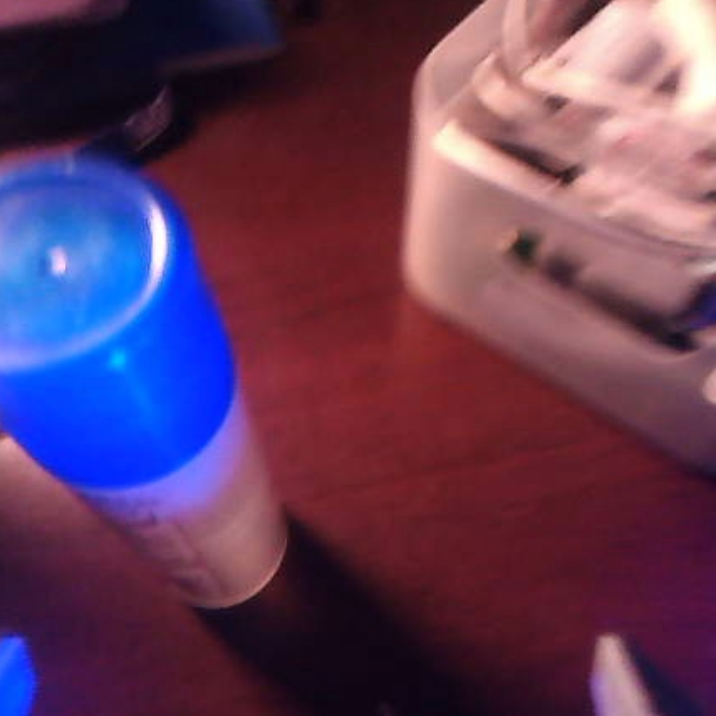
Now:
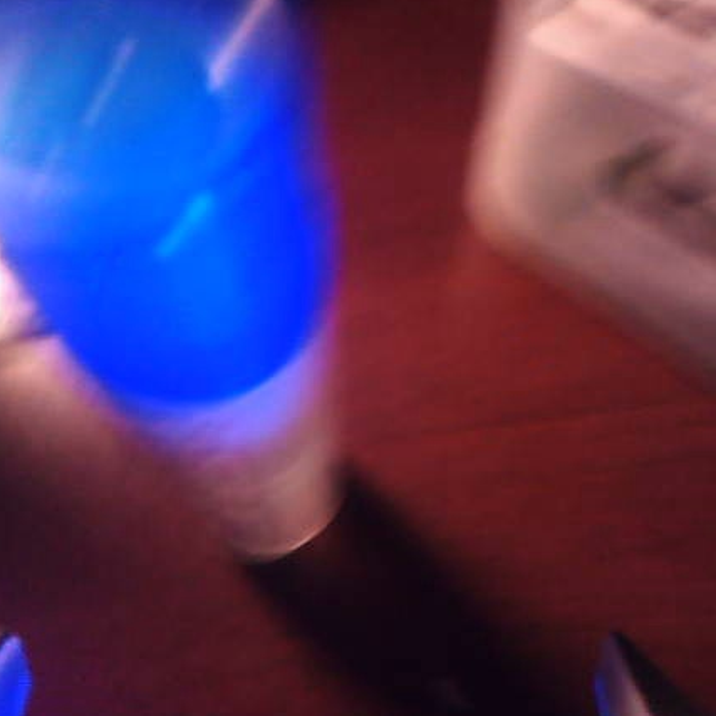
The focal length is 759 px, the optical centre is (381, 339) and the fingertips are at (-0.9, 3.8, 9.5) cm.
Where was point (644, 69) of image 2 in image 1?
[517, 170]
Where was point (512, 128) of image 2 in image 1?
[419, 220]
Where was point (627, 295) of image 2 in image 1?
[530, 354]
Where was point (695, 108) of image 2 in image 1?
[558, 199]
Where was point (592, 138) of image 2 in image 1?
[483, 226]
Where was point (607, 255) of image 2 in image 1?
[508, 322]
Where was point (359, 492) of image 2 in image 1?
[305, 541]
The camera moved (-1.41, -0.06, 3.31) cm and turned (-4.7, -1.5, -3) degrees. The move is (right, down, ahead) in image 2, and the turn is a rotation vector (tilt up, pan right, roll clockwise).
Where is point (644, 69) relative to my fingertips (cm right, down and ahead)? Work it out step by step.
Match in image 1: (517, 170)
Lens distortion: small
With the camera's turn undone = (517, 170) rotated by (4.7, 1.5, 3) degrees = (551, 110)
Shift in x = 551 - 644 = -93 px
Pixels from centre = 551 - 381 = 170 px
Depth = (focal length · move right - pixels from centre · move ahead) / shift = (759 · (-1.41) - 170 · 3.31) / (-93) = (-1070.19 - 562.7) / (-93) = -1632.89 / (-93) = 17.6 cm
Right of the camera = (x - centre x) · depth / focal length = (644 - 381) · 17.6 / 759 = 6.1 cm
Down from the camera = (y - centre y) · depth / focal length = (69 - 339) · 17.6 / 759 = -6.3 cm
Offset = (right, down, depth) - fingertips = (6.1, -6.3, 17.6) - (-0.9, 3.8, 9.5) = (7.0, -10.1, 8.1) cm
Would the fingertips close on that exact spot? no
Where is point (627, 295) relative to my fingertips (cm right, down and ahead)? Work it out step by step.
Match in image 1: (530, 354)
Lens distortion: small
With the camera's turn undone = (530, 354) rotated by (4.7, 1.5, 3) degrees = (552, 300)
Shift in x = 552 - 627 = -75 px
Pixels from centre = 552 - 381 = 171 px
Depth = (focal length · move right - pixels from centre · move ahead) / shift = (759 · (-1.41) - 171 · 3.31) / (-75) = (-1070.19 - 566.01) / (-75) = -1636.2 / (-75) = 21.8 cm
Right of the camera = (x - centre x) · depth / focal length = (627 - 381) · 21.8 / 759 = 7.1 cm
Down from the camera = (y - centre y) · depth / focal length = (295 - 339) · 21.8 / 759 = -1.3 cm
Offset = (right, down, depth) - fingertips = (7.1, -1.3, 21.8) - (-0.9, 3.8, 9.5) = (8.0, -5.1, 12.3) cm
Would the fingertips close on that exact spot? no
